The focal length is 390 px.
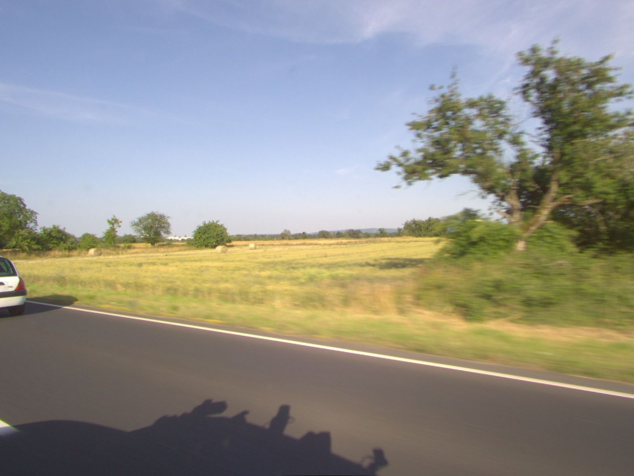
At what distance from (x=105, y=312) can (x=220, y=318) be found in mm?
3111

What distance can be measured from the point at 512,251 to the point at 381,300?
18.9ft

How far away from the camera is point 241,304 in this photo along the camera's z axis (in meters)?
11.4

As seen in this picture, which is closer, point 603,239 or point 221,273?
point 221,273

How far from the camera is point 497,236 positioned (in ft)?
48.2

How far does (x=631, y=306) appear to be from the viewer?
307 inches

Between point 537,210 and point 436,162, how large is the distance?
6.31 metres

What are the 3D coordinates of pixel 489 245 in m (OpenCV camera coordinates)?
(6.78, 0.29, 15.08)

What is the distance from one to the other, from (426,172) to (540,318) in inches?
302

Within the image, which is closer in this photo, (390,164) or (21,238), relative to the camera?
(390,164)

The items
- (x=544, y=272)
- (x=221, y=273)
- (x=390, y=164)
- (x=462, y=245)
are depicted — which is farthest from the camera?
(x=221, y=273)

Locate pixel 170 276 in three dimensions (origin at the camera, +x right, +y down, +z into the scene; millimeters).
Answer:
(-6884, 1755, 18453)

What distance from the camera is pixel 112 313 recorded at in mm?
9105

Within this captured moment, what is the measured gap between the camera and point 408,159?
15.2 meters

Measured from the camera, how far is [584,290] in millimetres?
8454

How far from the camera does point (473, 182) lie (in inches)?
548

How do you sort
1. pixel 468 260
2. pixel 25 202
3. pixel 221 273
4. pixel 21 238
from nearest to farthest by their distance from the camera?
pixel 468 260
pixel 221 273
pixel 21 238
pixel 25 202

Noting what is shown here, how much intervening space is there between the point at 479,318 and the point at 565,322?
5.59 feet

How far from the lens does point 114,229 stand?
77066 mm

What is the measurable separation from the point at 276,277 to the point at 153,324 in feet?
35.1

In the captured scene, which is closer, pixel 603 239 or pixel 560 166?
pixel 560 166

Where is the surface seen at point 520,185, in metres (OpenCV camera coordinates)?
(9.85, -2.42, 18.63)

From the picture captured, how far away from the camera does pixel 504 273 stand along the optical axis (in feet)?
31.0
